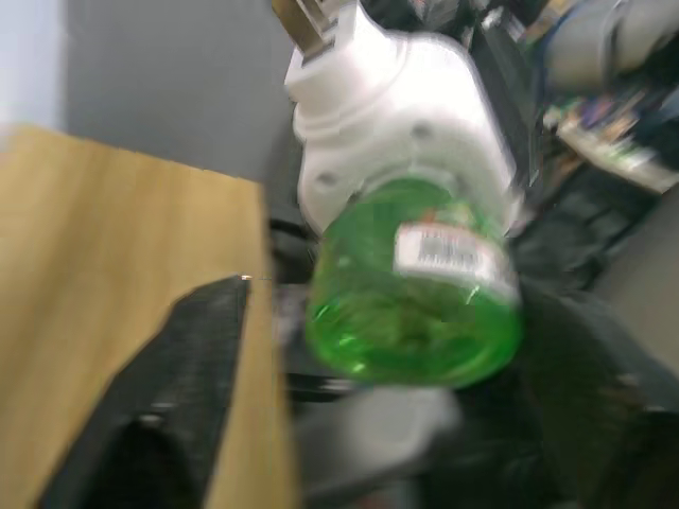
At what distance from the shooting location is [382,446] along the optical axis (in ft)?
1.323

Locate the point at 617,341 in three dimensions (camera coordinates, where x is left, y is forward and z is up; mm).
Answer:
(-46, 69, -15)

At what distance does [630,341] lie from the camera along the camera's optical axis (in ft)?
0.226

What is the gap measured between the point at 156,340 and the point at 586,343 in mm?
72

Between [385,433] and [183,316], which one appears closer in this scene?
[183,316]

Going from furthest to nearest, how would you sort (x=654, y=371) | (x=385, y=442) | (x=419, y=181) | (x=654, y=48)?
(x=385, y=442) → (x=654, y=48) → (x=419, y=181) → (x=654, y=371)

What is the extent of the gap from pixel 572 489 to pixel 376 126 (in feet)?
0.270

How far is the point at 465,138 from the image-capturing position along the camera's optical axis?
101 mm

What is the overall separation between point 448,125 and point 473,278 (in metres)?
0.040

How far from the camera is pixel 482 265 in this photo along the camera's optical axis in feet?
0.273

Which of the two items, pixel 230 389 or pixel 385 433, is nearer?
pixel 230 389

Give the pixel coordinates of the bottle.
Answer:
(417, 308)

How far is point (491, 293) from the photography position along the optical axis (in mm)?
82

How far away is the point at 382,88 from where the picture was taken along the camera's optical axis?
0.100 m

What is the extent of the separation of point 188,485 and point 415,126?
8.5 centimetres

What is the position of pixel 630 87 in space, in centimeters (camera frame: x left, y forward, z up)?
(-18.9, 26.8, 10.7)

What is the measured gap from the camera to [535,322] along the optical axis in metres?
0.080

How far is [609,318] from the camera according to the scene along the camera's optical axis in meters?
0.074
